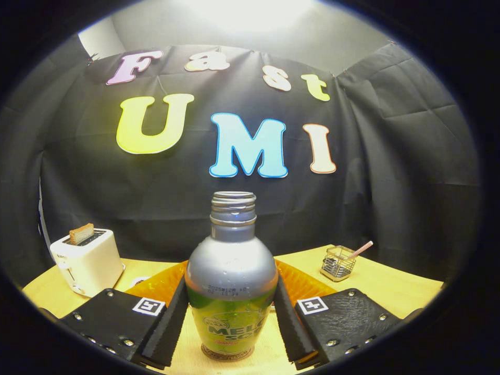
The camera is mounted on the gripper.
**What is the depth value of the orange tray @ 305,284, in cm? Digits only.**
9

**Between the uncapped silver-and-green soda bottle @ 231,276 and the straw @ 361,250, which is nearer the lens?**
uncapped silver-and-green soda bottle

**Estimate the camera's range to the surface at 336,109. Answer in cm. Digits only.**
88

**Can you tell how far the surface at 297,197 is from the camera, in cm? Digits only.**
71

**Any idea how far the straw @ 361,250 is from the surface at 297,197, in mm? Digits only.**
387

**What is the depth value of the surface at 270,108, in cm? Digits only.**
69

